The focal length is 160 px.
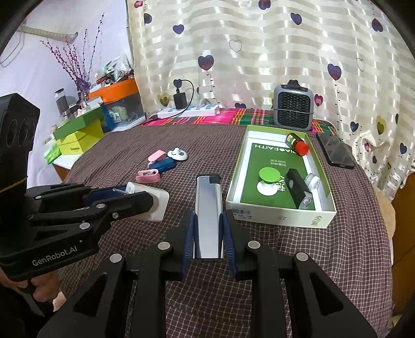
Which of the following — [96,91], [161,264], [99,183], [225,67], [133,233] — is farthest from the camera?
[96,91]

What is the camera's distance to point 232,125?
455 mm

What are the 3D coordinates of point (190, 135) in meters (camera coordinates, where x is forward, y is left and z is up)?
(0.431, 0.042, 0.107)

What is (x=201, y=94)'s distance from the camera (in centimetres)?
60.7

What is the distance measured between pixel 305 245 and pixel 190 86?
66.9 cm

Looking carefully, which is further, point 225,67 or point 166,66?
point 166,66

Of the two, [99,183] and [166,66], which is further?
[166,66]

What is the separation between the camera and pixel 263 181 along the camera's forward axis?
0.23 metres

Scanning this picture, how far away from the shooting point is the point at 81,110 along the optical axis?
640 mm

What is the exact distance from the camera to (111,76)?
0.55m

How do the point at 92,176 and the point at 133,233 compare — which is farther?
the point at 92,176

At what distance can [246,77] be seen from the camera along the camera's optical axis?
49.7 cm

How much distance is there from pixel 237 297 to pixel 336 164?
1.026ft

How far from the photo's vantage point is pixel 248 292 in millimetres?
125

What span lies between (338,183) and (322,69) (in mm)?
451

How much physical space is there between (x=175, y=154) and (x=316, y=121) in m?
0.51

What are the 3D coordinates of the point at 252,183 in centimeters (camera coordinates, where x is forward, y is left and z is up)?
(25.0, -7.3, -1.4)

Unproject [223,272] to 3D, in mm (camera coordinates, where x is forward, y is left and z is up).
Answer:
(147, -18, -106)

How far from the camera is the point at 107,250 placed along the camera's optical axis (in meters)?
0.17

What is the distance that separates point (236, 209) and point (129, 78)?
0.72 meters

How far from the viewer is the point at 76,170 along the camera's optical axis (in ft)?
1.20

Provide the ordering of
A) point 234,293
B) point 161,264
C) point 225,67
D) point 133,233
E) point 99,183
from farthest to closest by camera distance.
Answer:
point 225,67 > point 99,183 > point 133,233 > point 234,293 > point 161,264

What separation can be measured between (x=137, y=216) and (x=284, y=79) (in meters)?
0.59
